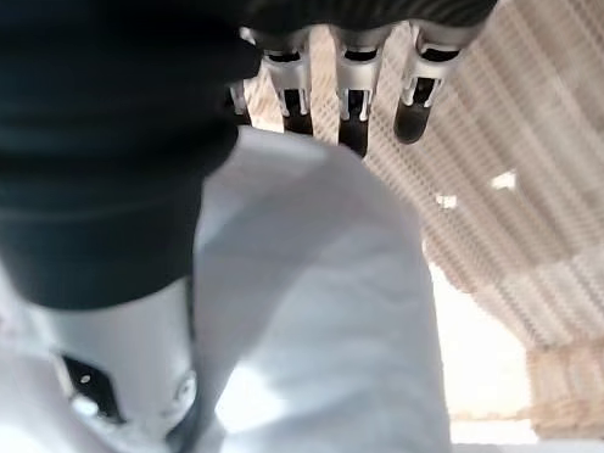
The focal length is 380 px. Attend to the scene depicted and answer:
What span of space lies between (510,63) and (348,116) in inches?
6.09

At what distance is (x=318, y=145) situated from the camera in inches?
5.49

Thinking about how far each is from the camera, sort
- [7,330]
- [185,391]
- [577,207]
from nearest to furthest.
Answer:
[185,391]
[7,330]
[577,207]

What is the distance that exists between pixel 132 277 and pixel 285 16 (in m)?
0.06

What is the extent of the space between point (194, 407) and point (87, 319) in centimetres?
4.6

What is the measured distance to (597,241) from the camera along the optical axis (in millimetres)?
263

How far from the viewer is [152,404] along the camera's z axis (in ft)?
0.27

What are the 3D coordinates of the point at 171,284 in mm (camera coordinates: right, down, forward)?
(-24, 11, 71)

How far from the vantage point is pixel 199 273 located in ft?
0.39

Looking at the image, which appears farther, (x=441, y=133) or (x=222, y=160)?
(x=441, y=133)

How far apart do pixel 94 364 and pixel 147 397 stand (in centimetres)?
1.4

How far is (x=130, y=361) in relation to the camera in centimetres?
7.4

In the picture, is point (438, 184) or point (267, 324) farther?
point (438, 184)

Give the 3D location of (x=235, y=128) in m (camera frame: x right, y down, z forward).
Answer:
(-0.011, -0.017, 0.066)

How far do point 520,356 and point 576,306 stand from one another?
2.62 inches

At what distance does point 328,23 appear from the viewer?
80 millimetres

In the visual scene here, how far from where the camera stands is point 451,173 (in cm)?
29.3

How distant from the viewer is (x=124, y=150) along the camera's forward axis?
53mm

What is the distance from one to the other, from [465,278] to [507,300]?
3.5 centimetres

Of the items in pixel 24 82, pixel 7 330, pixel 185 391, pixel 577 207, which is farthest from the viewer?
pixel 577 207

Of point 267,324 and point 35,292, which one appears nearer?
point 35,292

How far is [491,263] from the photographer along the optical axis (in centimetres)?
30.6

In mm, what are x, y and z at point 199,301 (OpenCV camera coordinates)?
(-31, 23, 115)
